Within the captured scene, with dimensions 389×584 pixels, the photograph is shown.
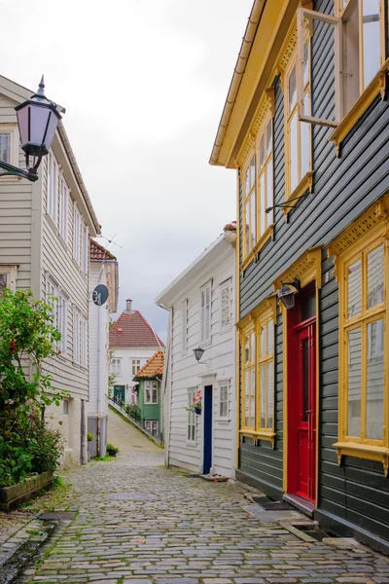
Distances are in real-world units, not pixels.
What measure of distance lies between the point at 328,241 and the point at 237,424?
7111mm

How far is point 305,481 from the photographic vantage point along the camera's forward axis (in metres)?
9.73

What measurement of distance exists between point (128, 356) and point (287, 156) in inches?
2180

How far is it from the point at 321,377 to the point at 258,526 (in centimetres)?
174

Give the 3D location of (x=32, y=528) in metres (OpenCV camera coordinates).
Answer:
(-1.70, 2.47, 7.94)

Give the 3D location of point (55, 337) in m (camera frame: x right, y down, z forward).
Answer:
(-2.20, 0.72, 12.02)

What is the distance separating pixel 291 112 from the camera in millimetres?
10414

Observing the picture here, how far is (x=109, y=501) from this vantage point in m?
10.7

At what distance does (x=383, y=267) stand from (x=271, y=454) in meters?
5.56

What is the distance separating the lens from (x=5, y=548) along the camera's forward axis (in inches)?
261

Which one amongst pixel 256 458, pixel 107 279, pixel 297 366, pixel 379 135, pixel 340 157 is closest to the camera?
pixel 379 135

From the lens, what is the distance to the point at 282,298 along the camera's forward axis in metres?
9.98

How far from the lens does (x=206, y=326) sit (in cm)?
1845

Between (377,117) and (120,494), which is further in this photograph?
(120,494)

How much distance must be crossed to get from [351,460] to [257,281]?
241 inches

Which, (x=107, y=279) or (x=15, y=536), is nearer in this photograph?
(x=15, y=536)

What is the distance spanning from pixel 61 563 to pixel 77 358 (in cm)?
1536

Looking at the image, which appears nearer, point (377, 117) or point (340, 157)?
point (377, 117)

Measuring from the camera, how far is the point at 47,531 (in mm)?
7816

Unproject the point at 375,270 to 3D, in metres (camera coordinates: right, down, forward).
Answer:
(1.57, -0.19, 6.55)

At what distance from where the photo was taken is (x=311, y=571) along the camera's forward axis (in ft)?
18.7

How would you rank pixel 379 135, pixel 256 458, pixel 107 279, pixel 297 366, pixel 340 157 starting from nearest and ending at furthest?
pixel 379 135 → pixel 340 157 → pixel 297 366 → pixel 256 458 → pixel 107 279

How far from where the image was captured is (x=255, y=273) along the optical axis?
13.1m
